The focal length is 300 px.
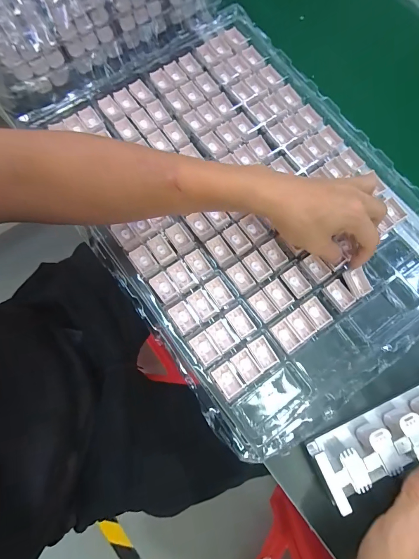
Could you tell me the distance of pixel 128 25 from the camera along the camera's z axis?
1.494ft

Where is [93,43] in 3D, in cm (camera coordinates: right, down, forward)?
(-15.2, -31.7, 45.2)

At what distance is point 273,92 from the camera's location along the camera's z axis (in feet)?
1.395

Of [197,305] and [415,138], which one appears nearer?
[197,305]

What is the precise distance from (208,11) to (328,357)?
0.550m

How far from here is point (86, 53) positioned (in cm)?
45.5

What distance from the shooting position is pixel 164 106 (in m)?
0.437

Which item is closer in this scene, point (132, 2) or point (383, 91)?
point (132, 2)

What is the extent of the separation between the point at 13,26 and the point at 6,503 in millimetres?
468

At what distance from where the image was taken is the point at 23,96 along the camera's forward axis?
443mm

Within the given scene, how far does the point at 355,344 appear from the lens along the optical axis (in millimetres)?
325

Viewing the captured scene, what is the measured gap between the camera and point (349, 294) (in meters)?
0.340

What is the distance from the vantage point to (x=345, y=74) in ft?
2.397

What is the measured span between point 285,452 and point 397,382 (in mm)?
146

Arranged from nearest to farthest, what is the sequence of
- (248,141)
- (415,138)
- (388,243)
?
(388,243) < (248,141) < (415,138)

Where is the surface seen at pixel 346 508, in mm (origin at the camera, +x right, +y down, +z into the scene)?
(120, 202, 243)

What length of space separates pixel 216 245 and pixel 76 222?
5.85 inches

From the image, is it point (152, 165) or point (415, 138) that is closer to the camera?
point (152, 165)

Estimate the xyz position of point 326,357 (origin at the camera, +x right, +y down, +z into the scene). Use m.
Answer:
(0.135, 0.091, 0.328)

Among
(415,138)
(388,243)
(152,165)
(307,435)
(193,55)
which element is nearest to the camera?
(152,165)

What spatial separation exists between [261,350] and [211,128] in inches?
11.65

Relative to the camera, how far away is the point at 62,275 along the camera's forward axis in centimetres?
49.1

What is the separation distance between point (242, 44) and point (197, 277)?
0.349m
